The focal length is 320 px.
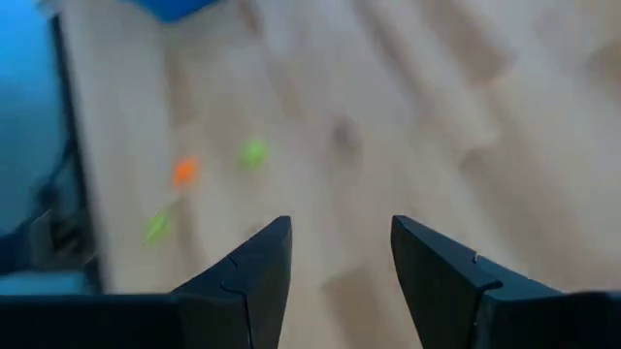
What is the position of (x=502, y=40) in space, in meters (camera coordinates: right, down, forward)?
(0.157, -0.114, 0.265)

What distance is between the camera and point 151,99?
33.0 cm

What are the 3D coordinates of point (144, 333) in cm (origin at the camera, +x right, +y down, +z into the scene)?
(-2.0, 1.8, 3.5)

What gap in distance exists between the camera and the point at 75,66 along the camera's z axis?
36.9 centimetres

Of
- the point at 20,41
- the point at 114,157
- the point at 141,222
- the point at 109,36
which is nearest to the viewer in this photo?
the point at 141,222

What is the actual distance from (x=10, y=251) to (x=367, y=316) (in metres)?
0.285

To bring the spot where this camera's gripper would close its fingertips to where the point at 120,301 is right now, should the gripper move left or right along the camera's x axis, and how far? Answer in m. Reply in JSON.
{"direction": "left", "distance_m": 0.032}

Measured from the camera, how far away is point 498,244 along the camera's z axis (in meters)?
0.225

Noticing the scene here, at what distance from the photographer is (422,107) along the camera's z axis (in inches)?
10.42

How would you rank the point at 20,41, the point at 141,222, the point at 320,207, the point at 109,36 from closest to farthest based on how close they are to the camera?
the point at 320,207, the point at 141,222, the point at 109,36, the point at 20,41

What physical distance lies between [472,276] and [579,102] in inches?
10.01

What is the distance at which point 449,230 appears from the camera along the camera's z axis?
0.235m

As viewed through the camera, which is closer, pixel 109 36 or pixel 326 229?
pixel 326 229

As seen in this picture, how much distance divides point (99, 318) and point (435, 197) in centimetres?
23.9

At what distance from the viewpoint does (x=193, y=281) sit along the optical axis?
0.204 feet

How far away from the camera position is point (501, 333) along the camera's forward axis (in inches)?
2.12

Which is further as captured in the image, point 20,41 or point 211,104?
point 20,41

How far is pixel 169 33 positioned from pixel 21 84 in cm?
20.1

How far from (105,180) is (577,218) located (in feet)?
1.342

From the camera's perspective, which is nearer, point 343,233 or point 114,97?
point 343,233

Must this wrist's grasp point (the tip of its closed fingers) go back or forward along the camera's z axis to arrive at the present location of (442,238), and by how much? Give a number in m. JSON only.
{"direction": "back", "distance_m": 0.023}

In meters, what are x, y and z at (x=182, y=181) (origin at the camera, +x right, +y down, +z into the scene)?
(-0.126, 0.007, 0.295)

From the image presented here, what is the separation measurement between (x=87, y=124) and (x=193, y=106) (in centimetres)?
12.9

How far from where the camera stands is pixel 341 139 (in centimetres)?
27.3

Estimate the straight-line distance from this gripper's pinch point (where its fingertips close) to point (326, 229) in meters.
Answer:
0.148

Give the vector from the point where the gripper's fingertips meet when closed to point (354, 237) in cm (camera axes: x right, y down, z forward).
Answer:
(1.9, 3.1, 13.9)

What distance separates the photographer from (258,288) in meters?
0.064
